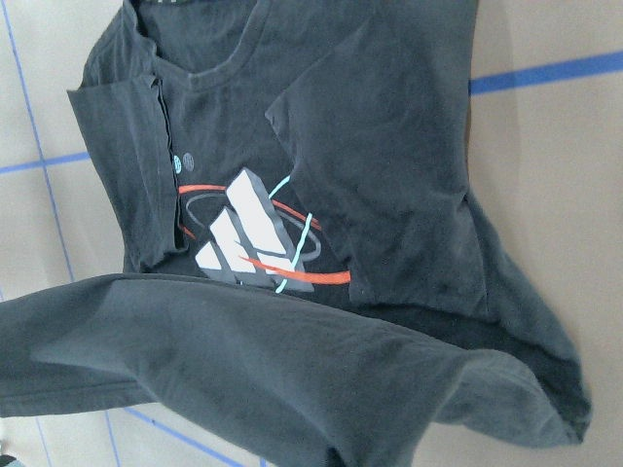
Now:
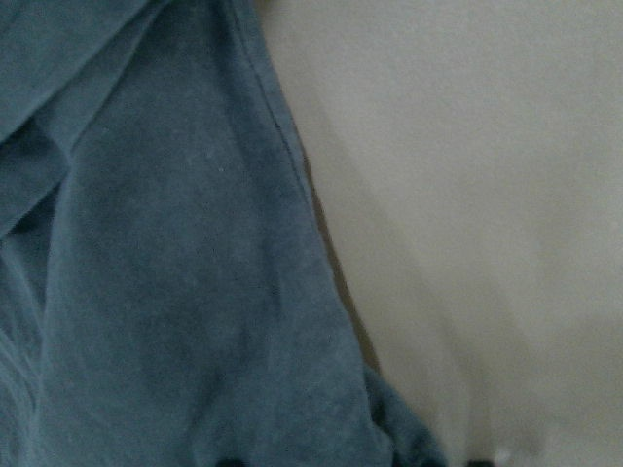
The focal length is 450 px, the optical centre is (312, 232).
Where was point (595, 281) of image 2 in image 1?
out of view
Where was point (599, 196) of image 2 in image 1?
out of view
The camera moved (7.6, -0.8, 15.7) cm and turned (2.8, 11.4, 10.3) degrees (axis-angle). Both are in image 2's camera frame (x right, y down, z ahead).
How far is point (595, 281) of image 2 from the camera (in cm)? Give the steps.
Match in image 1: out of view, so can't triangulate
Depth by eye ≈ 11.1 cm
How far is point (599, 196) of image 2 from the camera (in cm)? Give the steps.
Match in image 1: out of view, so can't triangulate
Depth by eye ≈ 10.5 cm
